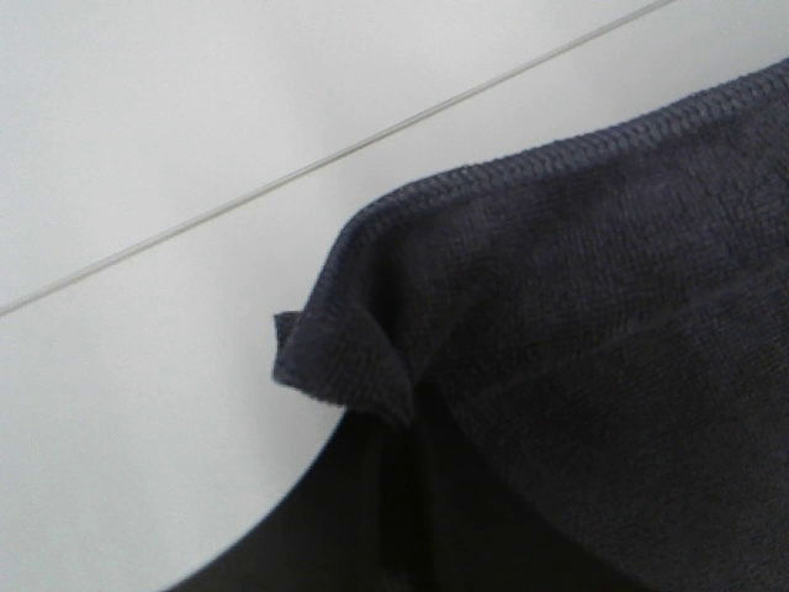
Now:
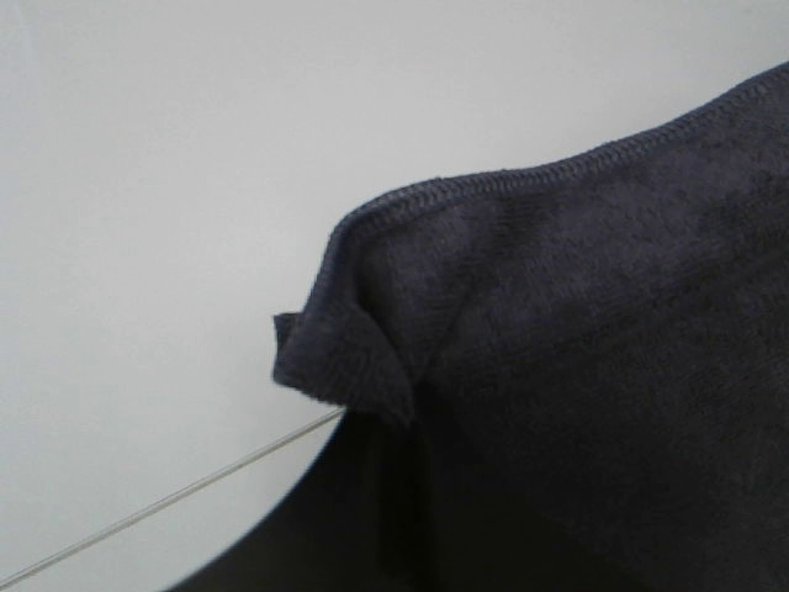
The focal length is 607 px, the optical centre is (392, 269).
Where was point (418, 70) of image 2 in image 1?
out of view
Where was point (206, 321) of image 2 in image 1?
[141, 87]
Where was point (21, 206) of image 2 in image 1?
out of view
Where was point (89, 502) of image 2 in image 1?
[35, 259]
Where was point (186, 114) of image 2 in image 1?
out of view
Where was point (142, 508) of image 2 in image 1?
[89, 265]
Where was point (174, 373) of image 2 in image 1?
[111, 139]
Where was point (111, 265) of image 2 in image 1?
[33, 23]
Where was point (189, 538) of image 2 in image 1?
[137, 291]
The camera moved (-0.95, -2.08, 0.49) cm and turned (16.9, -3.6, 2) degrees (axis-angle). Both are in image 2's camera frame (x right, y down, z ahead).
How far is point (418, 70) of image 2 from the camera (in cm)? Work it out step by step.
Match in image 1: out of view, so can't triangulate
Depth by eye ≈ 43.6 cm
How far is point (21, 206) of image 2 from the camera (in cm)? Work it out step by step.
Match in image 1: out of view, so can't triangulate
Depth by eye ≈ 41.5 cm
